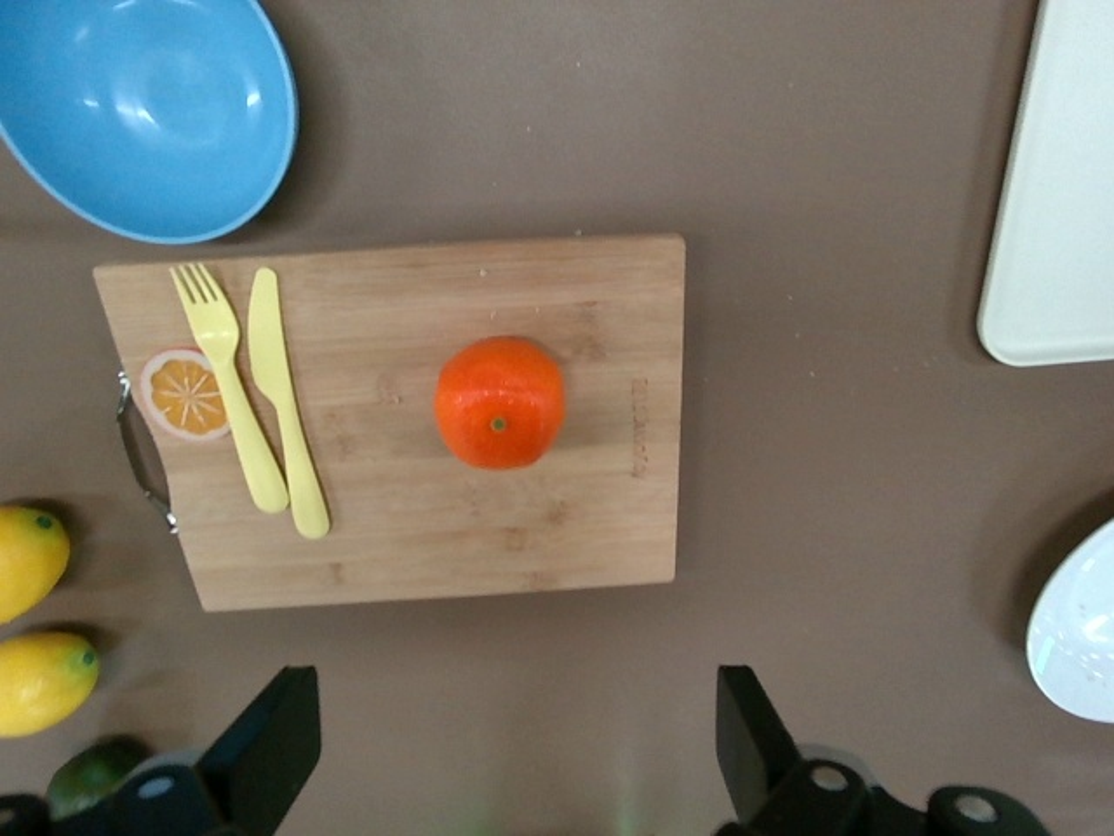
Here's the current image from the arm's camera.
Using depth, how far is the orange at pixel (500, 391) from the plate at pixel (148, 112)? I need it in centimeters. Answer in JSON. Answer: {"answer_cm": 23}
To pick up the orange at pixel (500, 391), how wide is it across? I need it in centimeters. Answer in JSON. Answer: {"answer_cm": 7}
